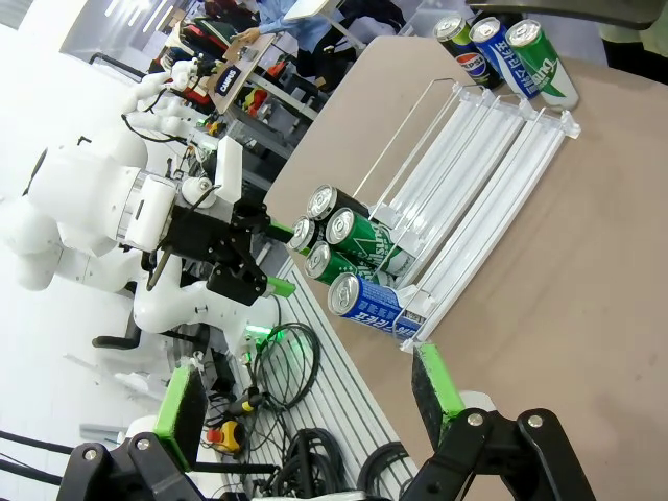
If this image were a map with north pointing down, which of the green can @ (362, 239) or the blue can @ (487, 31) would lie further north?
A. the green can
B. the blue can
A.
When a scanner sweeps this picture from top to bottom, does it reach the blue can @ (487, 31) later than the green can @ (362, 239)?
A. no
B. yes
A.
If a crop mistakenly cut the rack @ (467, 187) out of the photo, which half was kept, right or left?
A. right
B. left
B.
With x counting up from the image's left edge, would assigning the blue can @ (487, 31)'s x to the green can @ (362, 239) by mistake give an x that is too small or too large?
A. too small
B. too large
B.
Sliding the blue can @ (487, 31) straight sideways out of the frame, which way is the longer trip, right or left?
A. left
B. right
A.
